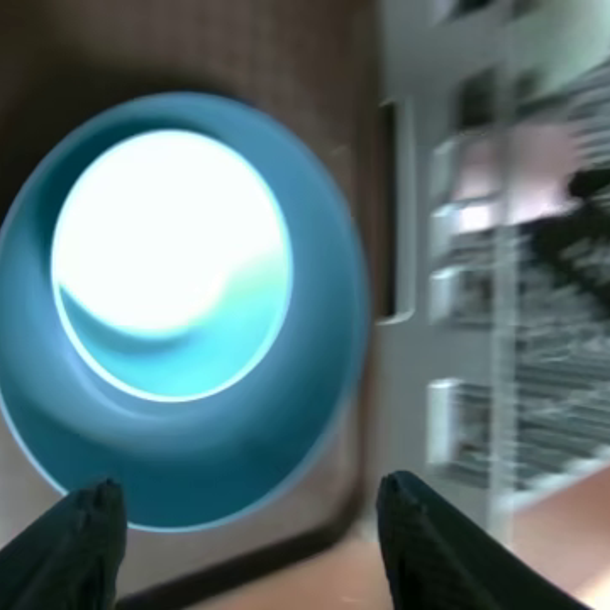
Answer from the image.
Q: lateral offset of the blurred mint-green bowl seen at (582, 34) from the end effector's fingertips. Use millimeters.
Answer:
235 to the right
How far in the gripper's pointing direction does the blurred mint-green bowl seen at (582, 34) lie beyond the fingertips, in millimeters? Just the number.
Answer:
356
